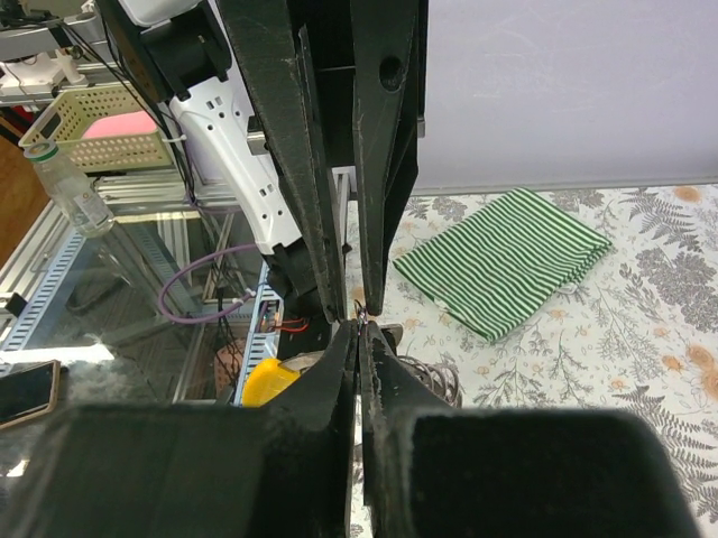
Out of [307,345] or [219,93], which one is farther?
[307,345]

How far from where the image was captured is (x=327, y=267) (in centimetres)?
15.0

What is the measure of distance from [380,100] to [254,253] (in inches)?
24.46

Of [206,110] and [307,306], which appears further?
[307,306]

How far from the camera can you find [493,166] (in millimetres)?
814

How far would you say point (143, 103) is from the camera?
71.9 centimetres

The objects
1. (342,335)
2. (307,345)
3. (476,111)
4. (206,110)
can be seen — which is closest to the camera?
(342,335)

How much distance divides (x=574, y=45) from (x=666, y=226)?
0.319 metres

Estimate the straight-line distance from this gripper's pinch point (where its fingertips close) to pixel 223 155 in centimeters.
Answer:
38.2

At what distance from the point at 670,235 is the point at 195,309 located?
0.743 meters

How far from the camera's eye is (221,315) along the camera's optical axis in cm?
63.9

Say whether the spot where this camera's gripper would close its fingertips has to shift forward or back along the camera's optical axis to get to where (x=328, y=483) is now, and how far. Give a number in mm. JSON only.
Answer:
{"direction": "back", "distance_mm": 95}

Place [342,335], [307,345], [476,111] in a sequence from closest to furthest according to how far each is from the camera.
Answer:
1. [342,335]
2. [307,345]
3. [476,111]

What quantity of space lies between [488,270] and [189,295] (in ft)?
1.504

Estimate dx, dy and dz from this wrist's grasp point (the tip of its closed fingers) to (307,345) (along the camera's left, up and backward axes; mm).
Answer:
(74, -78, -444)

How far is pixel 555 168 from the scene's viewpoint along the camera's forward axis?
815 mm

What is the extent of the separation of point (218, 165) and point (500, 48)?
457mm

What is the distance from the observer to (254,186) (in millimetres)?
486

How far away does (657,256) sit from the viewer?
2.155 feet

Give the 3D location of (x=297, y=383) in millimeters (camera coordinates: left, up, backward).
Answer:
(13, -23, -91)

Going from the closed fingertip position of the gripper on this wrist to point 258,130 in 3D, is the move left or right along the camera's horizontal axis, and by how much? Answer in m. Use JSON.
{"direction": "left", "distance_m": 0.045}

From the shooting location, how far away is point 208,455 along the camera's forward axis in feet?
0.105

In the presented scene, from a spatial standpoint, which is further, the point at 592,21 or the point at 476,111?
the point at 476,111

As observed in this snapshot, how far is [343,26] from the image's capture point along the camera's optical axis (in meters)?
0.137

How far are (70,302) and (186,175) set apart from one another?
0.955 feet

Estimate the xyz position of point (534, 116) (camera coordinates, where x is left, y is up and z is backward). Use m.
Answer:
(-0.288, 0.266, -0.733)

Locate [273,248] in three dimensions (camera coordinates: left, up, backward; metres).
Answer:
(0.103, 0.030, -0.505)
